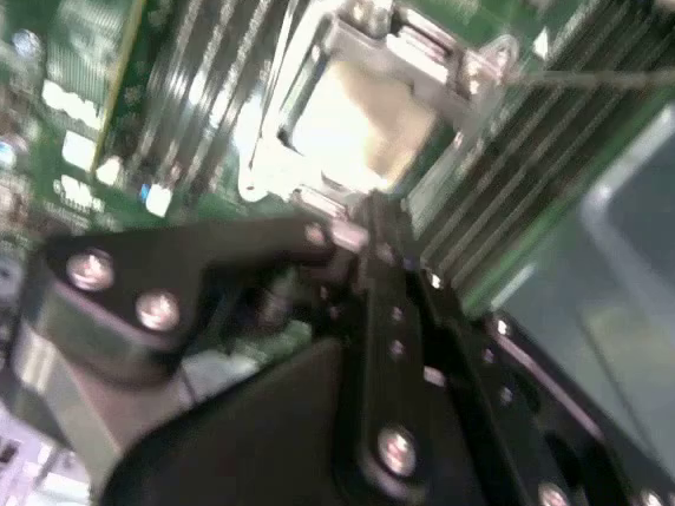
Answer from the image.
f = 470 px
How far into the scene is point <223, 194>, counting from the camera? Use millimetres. I'd say 199 mm.
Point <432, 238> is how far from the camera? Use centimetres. It's about 20.4 cm away.
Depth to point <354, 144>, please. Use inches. I'd say 6.9 in.
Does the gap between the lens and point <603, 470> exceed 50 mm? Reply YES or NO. YES
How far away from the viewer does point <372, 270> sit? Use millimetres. The camera is 115 mm from point <372, 270>.
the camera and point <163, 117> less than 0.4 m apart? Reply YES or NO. YES
